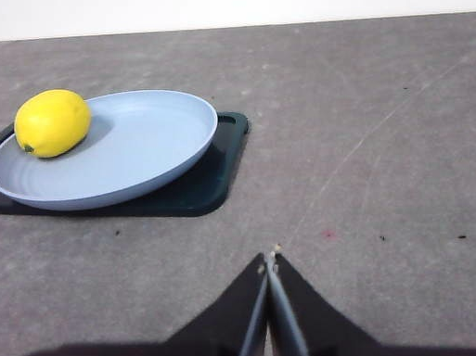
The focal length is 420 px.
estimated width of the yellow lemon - 0.069 m.
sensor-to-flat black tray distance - 0.359 m.
